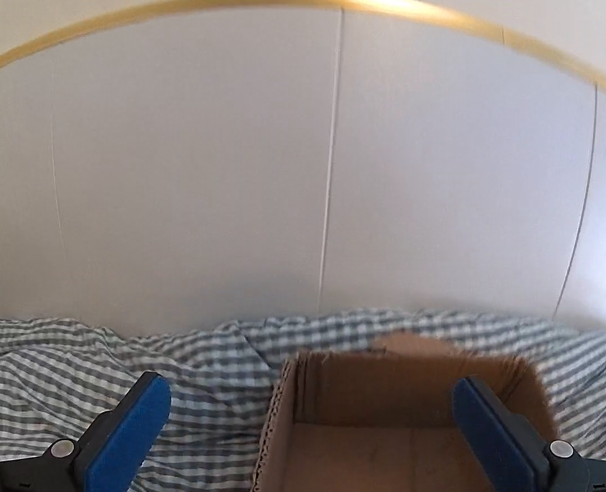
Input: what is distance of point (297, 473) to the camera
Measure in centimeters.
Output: 33.4
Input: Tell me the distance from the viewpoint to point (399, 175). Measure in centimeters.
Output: 39.3
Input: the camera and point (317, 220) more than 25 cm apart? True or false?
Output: True.
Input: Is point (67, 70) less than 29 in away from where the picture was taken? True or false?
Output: True.
